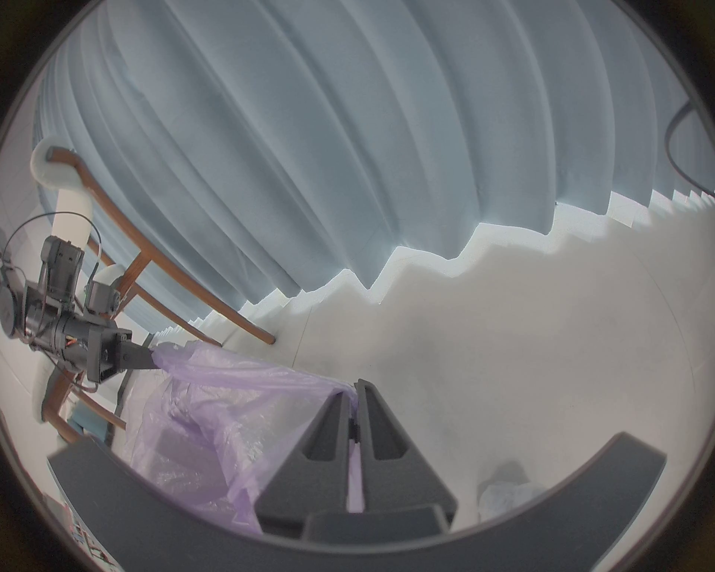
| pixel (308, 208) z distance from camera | 41.8 cm |
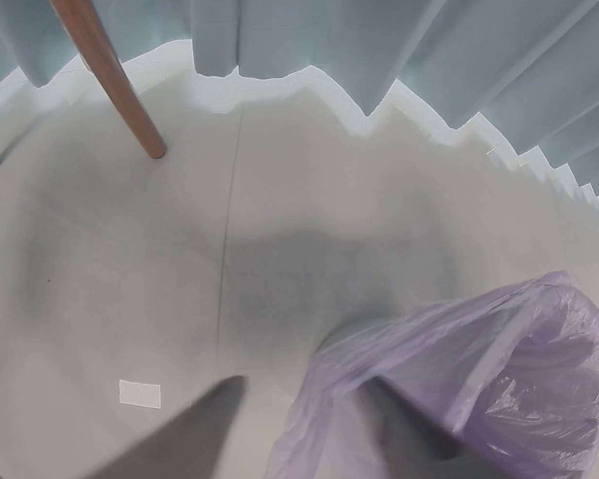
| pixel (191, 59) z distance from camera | 37.1 cm |
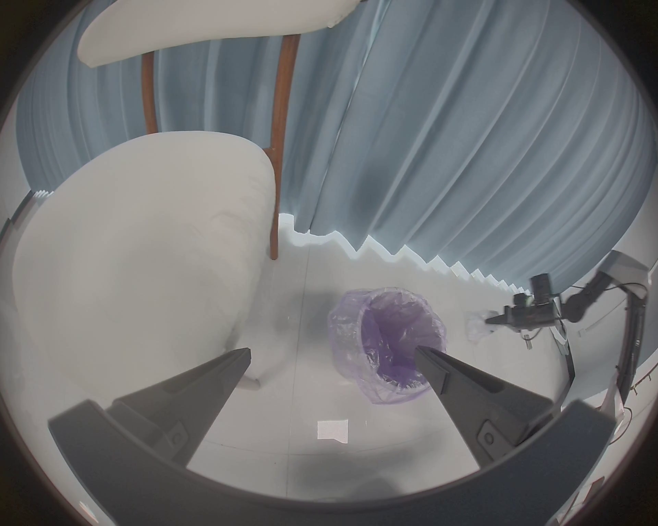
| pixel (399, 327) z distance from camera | 43.4 cm |
